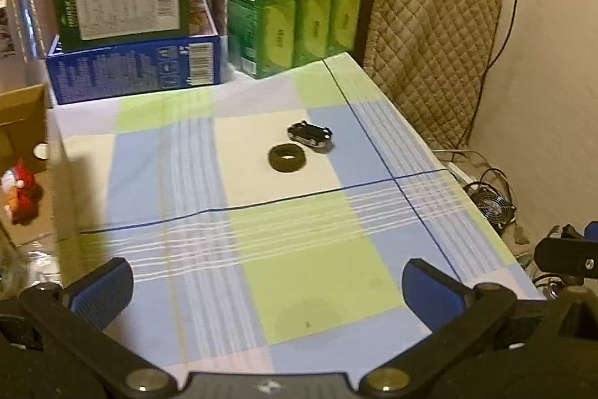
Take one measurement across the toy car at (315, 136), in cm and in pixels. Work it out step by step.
Actual span ≈ 6.3 cm
Opposite edges: (288, 128), (330, 141)
Span in the image = √((330 − 288)² + (141 − 128)²) = 44 px
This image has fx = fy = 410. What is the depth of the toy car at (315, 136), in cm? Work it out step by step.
Depth = focal length × actual span / span in the image = 410 × 6.3 / 44 = 58.7 cm
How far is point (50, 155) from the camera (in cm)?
34.5
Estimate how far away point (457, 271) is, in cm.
41.7
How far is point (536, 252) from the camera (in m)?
0.191
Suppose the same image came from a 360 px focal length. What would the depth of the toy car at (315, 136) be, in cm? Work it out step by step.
Depth = focal length × actual span / span in the image = 360 × 6.3 / 44 = 51.5 cm
